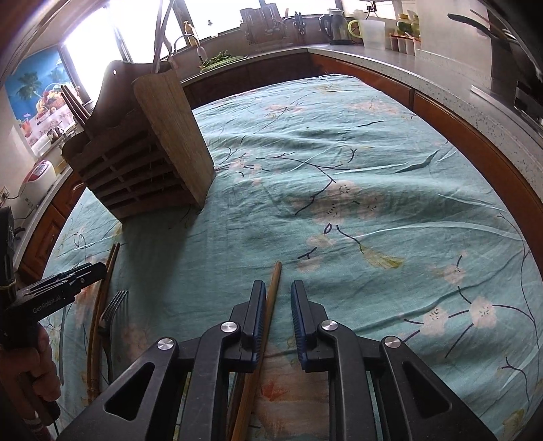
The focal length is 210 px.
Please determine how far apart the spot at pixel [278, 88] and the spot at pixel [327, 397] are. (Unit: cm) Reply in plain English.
The distance from the spot at pixel [278, 88] to the spot at pixel [327, 397] is 52.0 cm.

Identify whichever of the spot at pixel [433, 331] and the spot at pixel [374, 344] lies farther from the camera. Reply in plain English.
Of the spot at pixel [433, 331] and the spot at pixel [374, 344], the more distant from the viewpoint is the spot at pixel [433, 331].

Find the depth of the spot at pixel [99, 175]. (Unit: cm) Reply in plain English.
Judging by eye, the spot at pixel [99, 175] is 15.7 cm from the camera.

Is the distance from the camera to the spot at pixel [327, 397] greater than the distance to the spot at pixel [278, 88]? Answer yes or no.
No

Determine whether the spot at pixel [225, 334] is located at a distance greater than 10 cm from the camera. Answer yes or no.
No

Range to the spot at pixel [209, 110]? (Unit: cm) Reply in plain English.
From the lens, the spot at pixel [209, 110] is about 40.0 cm away.

